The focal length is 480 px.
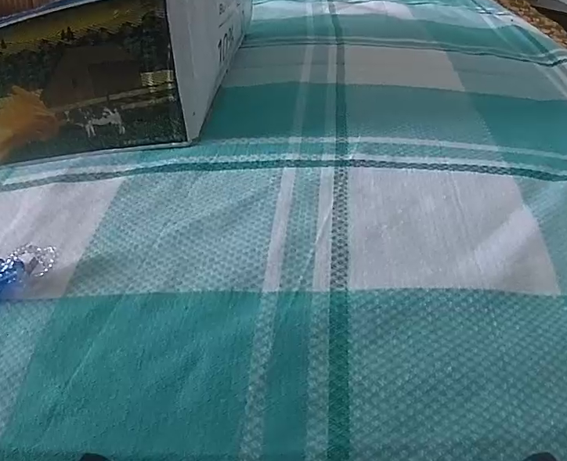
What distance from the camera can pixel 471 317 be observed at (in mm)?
140

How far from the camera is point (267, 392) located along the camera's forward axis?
0.12 metres

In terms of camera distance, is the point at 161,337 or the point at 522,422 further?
the point at 161,337

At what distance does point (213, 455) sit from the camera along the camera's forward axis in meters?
0.11

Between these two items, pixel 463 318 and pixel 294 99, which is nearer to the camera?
pixel 463 318

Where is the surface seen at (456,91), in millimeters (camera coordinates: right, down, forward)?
(105, -89, 277)

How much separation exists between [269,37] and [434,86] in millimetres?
150

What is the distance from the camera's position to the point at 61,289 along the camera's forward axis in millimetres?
161

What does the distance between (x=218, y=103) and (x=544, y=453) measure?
23.9cm

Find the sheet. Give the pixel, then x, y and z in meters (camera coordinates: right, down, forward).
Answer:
(479, 322), at (0.061, 0.027, 0.138)

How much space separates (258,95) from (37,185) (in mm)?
132

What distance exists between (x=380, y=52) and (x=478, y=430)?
28.9 centimetres

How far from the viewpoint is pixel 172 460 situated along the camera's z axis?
109 mm

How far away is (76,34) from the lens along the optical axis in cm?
19.2

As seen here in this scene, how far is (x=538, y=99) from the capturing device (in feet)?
0.90

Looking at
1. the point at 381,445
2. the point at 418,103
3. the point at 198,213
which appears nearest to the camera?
the point at 381,445

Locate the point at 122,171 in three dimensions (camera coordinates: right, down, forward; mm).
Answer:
(-76, -30, 220)

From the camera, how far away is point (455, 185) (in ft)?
0.65

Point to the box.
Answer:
(42, 87)
